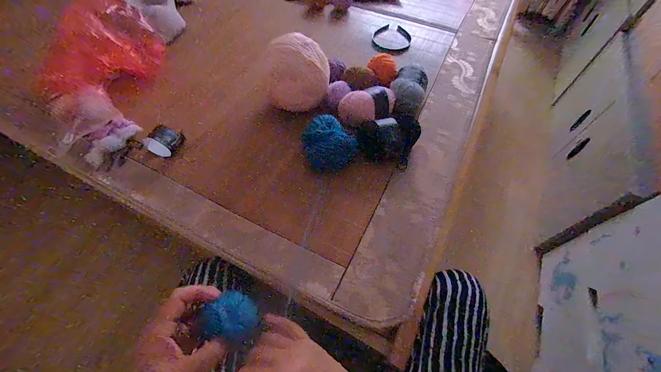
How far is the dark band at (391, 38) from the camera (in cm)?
83.0
